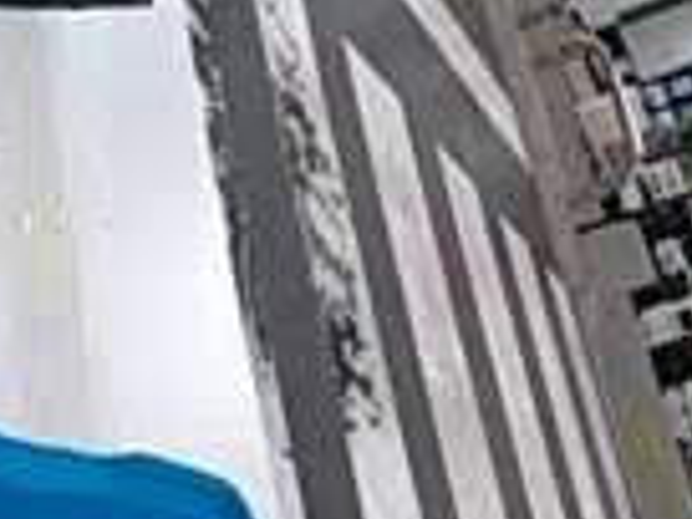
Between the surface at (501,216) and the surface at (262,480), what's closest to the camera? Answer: The surface at (262,480).
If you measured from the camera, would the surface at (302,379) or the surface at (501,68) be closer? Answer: The surface at (302,379).
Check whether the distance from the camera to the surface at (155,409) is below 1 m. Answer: Yes.
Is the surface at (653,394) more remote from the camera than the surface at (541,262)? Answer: Yes.
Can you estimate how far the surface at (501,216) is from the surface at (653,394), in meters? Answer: 2.76 m.
